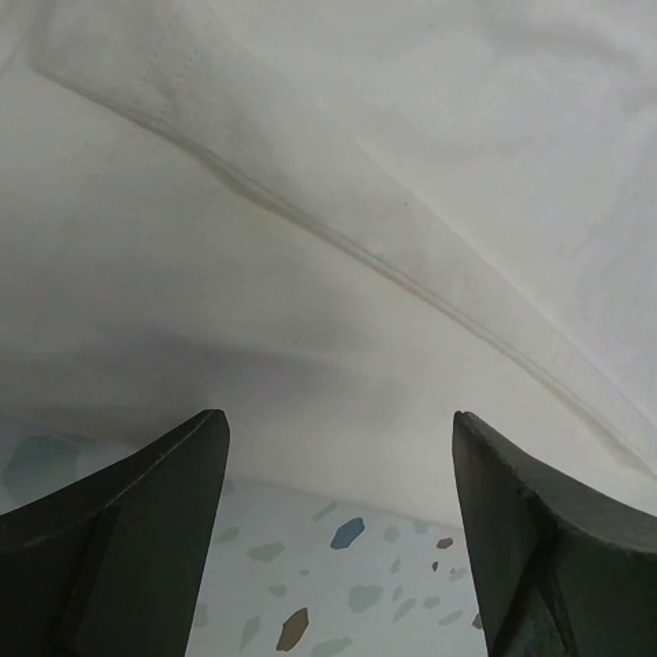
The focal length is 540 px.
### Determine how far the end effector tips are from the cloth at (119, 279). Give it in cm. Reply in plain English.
roughly 6.8 cm

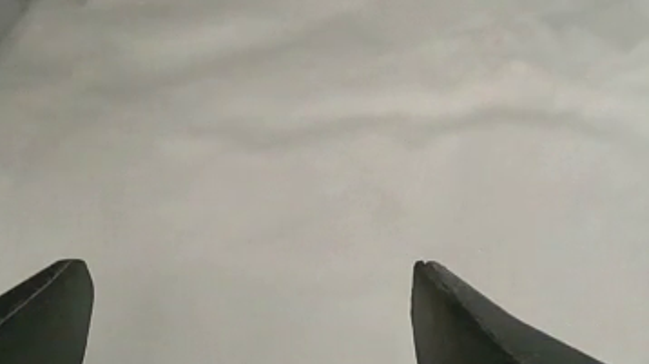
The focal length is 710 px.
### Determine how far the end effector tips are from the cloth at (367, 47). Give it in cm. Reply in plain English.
roughly 20.2 cm

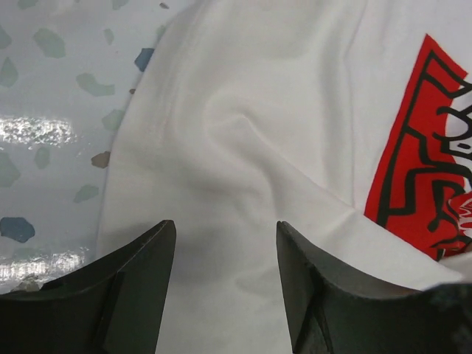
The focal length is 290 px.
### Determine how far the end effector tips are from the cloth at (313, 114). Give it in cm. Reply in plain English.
roughly 11.3 cm

